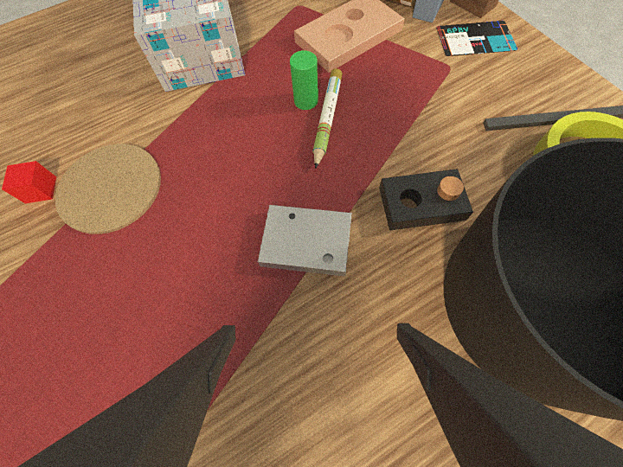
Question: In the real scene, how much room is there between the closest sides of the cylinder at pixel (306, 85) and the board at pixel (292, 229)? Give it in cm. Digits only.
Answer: 12.8

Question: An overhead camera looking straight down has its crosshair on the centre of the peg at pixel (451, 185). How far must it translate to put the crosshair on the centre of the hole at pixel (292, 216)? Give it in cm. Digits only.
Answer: 14.5

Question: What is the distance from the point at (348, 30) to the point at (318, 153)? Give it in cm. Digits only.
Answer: 18.5

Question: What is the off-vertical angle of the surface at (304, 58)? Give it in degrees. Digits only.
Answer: 90

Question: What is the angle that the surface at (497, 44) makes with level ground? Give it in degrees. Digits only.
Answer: 0

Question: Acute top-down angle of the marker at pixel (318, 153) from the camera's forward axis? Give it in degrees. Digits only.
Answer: 16

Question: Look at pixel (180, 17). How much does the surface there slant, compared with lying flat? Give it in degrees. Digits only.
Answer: 0

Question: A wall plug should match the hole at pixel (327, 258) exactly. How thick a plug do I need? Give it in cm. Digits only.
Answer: 0.9

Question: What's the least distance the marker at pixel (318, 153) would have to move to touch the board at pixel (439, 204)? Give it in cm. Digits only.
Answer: 6.3

